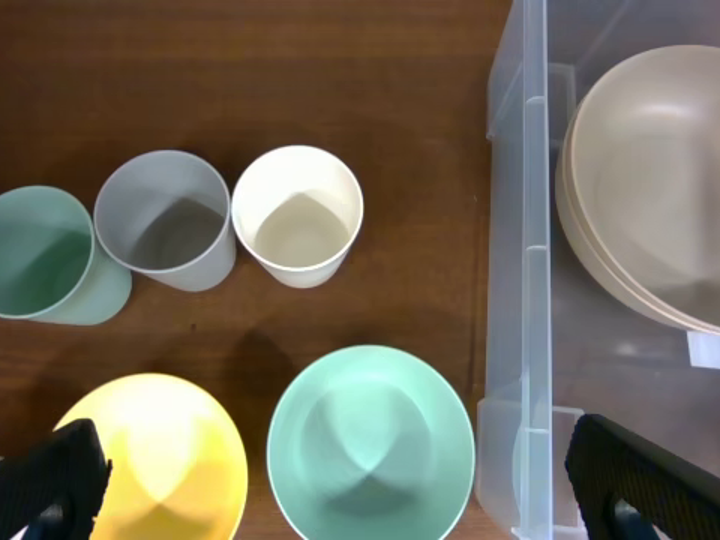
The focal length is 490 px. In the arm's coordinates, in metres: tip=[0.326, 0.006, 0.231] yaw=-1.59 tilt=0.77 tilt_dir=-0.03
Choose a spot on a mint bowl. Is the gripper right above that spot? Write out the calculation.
Mint bowl: pixel (371, 441)
Spot straight below the gripper: (335, 434)
Offset right in the picture ≈ 0.024 m
Offset up in the picture ≈ -0.005 m
Picture right, in the arm's axes = (cos(yaw), sin(yaw)) = (cos(-1.59), sin(-1.59)) = (-0.019, -1.000)
Picture up, in the arm's axes = (-sin(yaw), cos(yaw)) = (1.000, -0.019)
Move = offset right · picture right + offset up · picture up = 0.024 · (-0.019, -1.000) + (-0.005) · (1.000, -0.019) = (-0.005, -0.024) m
Goal = tip + move = (0.326, 0.006) + (-0.005, -0.024) = (0.321, -0.018) m
Distance to move = √((-0.005)² + (-0.024)²) = 0.025 m
Lined up (within 0.02 m)? 0.025 ≥ 0.02, so no
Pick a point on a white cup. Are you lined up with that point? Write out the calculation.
White cup: pixel (296, 215)
Spot straight below the gripper: (335, 434)
Offset right in the picture ≈ -0.030 m
Offset up in the picture ≈ 0.152 m
Picture right, in the arm's axes = (cos(yaw), sin(yaw)) = (cos(-1.59), sin(-1.59)) = (-0.019, -1.000)
Picture up, in the arm's axes = (-sin(yaw), cos(yaw)) = (1.000, -0.019)
Move = offset right · picture right + offset up · picture up = -0.030 · (-0.019, -1.000) + 0.152 · (1.000, -0.019) = (0.153, 0.027) m
Goal = tip + move = (0.326, 0.006) + (0.153, 0.027) = (0.479, 0.033) m
Distance to move = √(0.153² + 0.027²) = 0.155 m
Lined up (within 0.02 m)? 0.155 ≥ 0.02, so no
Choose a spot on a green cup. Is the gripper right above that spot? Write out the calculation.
Green cup: pixel (26, 257)
Spot straight below the gripper: (335, 434)
Offset right in the picture ≈ -0.202 m
Offset up in the picture ≈ 0.108 m
Picture right, in the arm's axes = (cos(yaw), sin(yaw)) = (cos(-1.59), sin(-1.59)) = (-0.019, -1.000)
Picture up, in the arm's axes = (-sin(yaw), cos(yaw)) = (1.000, -0.019)
Move = offset right · picture right + offset up · picture up = -0.202 · (-0.019, -1.000) + 0.108 · (1.000, -0.019) = (0.112, 0.200) m
Goal = tip + move = (0.326, 0.006) + (0.112, 0.200) = (0.438, 0.206) m
Distance to move = √(0.112² + 0.200²) = 0.229 m
Lined up (within 0.02 m)? 0.229 ≥ 0.02, so no
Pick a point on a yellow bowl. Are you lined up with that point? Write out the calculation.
Yellow bowl: pixel (153, 459)
Spot straight below the gripper: (335, 434)
Offset right in the picture ≈ -0.119 m
Offset up in the picture ≈ -0.016 m
Picture right, in the arm's axes = (cos(yaw), sin(yaw)) = (cos(-1.59), sin(-1.59)) = (-0.019, -1.000)
Picture up, in the arm's axes = (-sin(yaw), cos(yaw)) = (1.000, -0.019)
Move = offset right · picture right + offset up · picture up = -0.119 · (-0.019, -1.000) + (-0.016) · (1.000, -0.019) = (-0.014, 0.119) m
Goal = tip + move = (0.326, 0.006) + (-0.014, 0.119) = (0.312, 0.125) m
Distance to move = √((-0.014)² + 0.119²) = 0.120 m
Lined up (within 0.02 m)? 0.120 ≥ 0.02, so no
